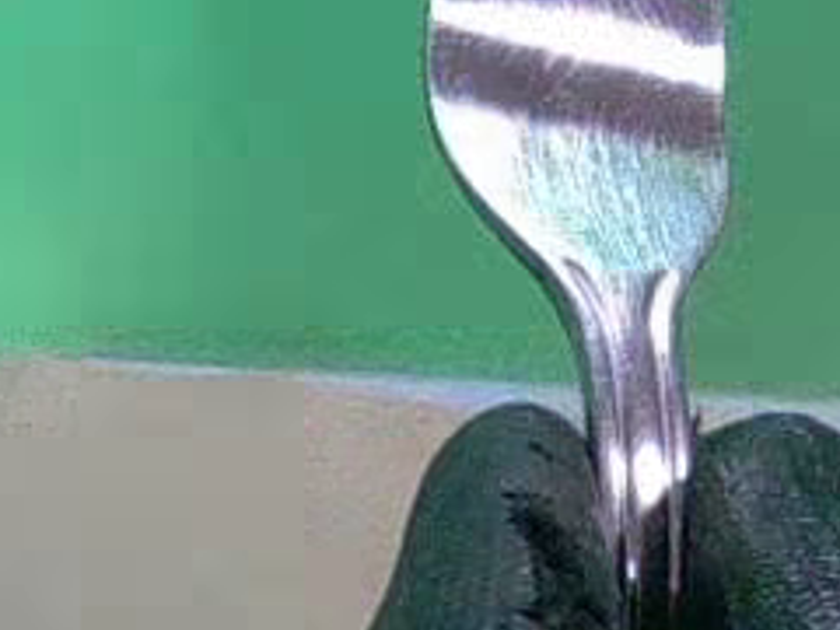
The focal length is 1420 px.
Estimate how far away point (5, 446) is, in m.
0.344
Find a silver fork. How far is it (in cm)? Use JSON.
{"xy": [572, 68], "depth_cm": 11.5}
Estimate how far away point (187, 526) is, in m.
0.322
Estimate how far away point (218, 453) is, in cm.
34.3
